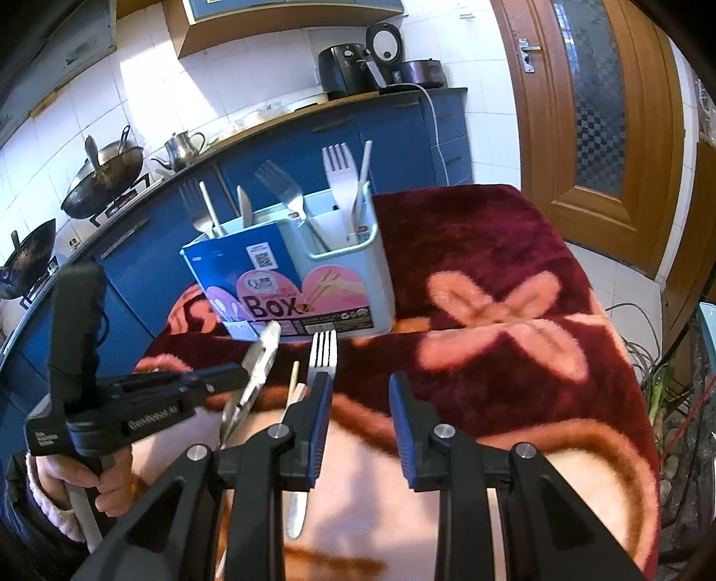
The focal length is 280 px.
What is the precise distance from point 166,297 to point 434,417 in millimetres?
716

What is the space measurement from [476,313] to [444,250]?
0.306 ft

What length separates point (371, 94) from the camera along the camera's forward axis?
721mm

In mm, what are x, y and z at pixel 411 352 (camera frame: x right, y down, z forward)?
(42, 34, 214)

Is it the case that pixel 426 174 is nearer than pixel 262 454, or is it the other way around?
pixel 262 454

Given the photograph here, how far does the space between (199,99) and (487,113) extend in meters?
1.336

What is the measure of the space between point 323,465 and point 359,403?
0.053 meters

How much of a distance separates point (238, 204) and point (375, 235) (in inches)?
22.44

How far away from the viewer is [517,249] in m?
0.267

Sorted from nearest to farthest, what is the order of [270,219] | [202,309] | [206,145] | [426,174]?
[270,219] → [202,309] → [206,145] → [426,174]

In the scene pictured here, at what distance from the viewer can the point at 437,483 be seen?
66 millimetres

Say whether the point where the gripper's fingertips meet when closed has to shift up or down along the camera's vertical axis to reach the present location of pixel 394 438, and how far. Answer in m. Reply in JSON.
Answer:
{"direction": "down", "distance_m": 0.049}

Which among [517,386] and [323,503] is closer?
[323,503]

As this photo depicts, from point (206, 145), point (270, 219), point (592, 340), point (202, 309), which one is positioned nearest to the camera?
point (592, 340)

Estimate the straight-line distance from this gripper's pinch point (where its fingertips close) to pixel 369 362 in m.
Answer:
0.090

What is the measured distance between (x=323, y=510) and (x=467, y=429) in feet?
0.351

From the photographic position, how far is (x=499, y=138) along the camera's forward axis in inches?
41.73

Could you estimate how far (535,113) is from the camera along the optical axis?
2.648ft

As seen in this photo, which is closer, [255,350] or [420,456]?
[420,456]

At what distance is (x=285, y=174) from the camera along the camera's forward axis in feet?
0.726

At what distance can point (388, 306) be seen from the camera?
0.794ft

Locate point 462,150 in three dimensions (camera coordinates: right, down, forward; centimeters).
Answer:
(53.4, -82.3, 117.4)

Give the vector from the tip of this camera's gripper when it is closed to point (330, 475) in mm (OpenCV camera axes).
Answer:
(-20, 73, 28)

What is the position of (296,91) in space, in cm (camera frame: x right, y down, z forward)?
(-29.5, -104.7, 98.1)

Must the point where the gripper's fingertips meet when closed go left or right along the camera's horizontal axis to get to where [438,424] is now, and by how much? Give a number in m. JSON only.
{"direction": "right", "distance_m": 0.025}

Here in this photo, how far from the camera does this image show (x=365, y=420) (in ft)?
0.594

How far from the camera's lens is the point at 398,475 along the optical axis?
0.147 meters
